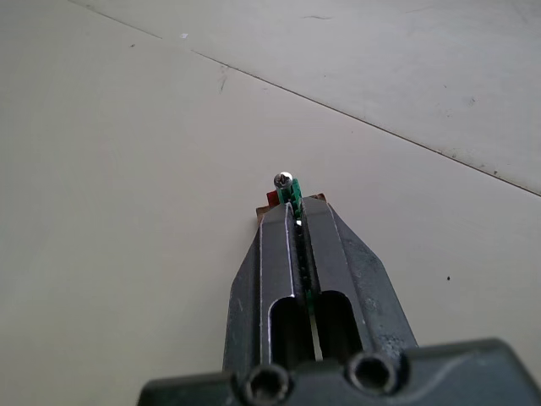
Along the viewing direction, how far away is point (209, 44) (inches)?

Close to 8 in.

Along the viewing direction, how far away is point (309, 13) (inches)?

Close to 7 in.

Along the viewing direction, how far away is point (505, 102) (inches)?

Close to 5 in.

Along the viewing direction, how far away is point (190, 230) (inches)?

Close to 5 in.

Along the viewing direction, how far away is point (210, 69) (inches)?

Close to 7 in.

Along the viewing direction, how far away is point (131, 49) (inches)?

Close to 8 in.

